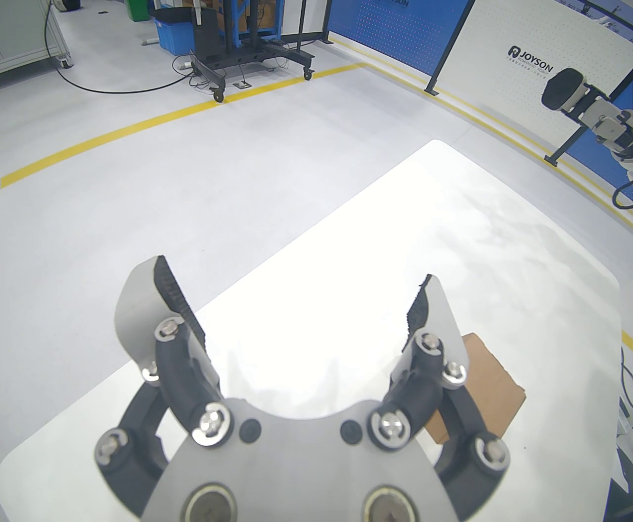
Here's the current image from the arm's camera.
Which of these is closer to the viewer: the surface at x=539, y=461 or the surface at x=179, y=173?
The surface at x=539, y=461.
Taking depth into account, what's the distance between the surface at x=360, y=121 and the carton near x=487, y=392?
2139 millimetres.
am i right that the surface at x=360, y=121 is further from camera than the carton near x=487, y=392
Yes.
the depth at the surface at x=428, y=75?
2477 millimetres.
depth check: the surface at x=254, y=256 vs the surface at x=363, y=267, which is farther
The surface at x=254, y=256.
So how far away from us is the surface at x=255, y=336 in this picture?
286 millimetres.
